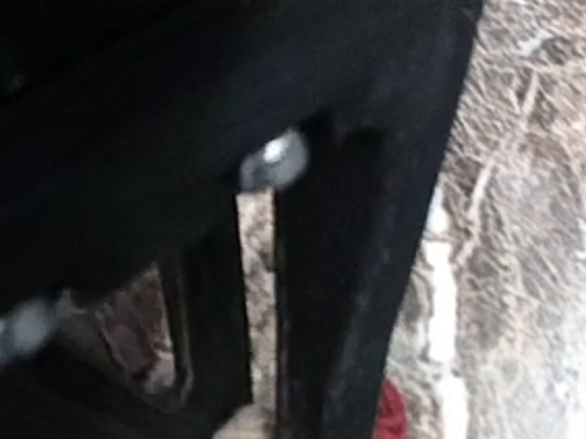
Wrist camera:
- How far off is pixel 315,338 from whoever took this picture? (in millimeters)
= 68
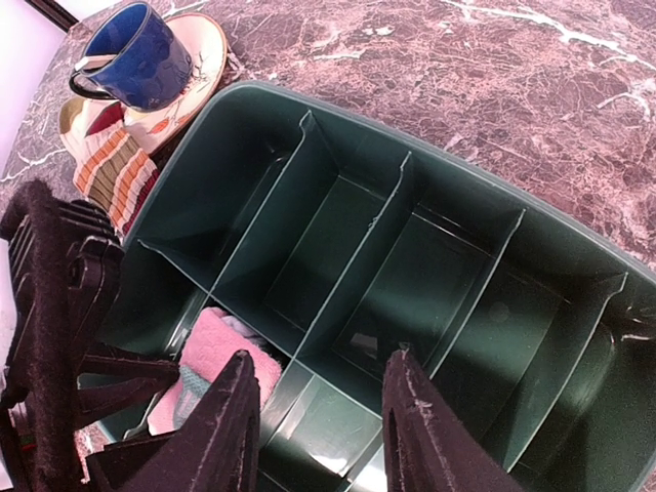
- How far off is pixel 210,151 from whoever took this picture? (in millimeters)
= 211
